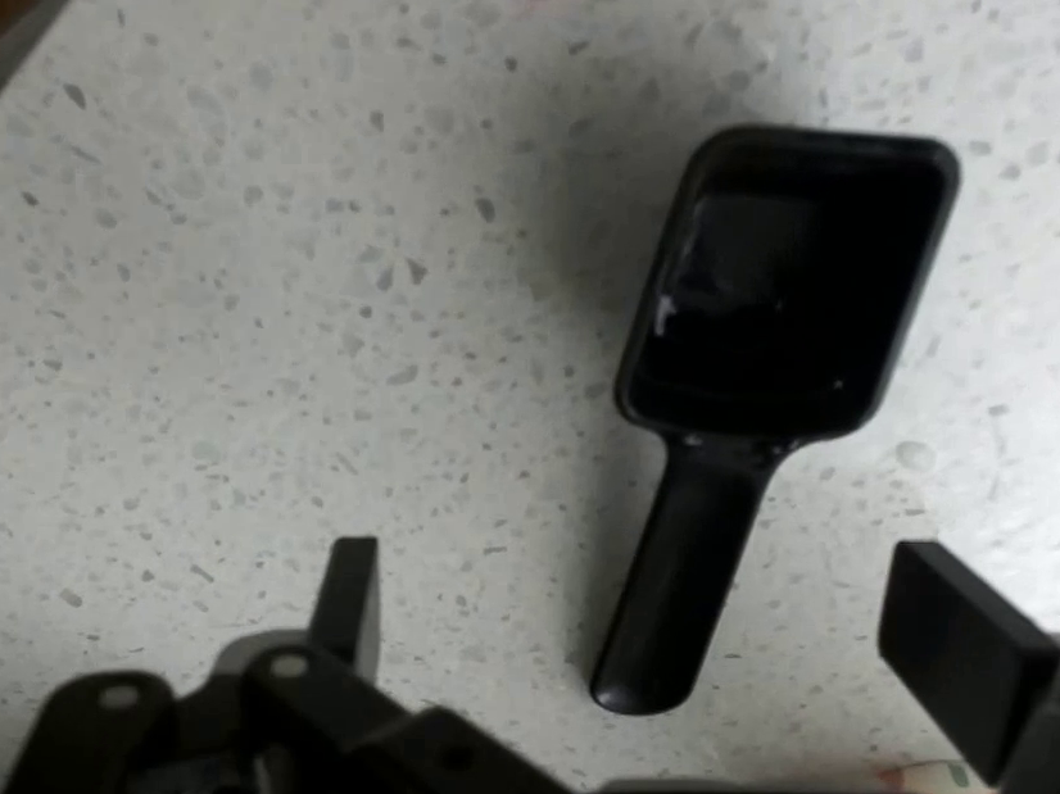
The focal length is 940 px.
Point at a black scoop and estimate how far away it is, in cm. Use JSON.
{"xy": [784, 282], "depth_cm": 14.5}
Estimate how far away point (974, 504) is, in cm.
19.5
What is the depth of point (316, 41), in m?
0.15
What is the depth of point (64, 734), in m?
0.10
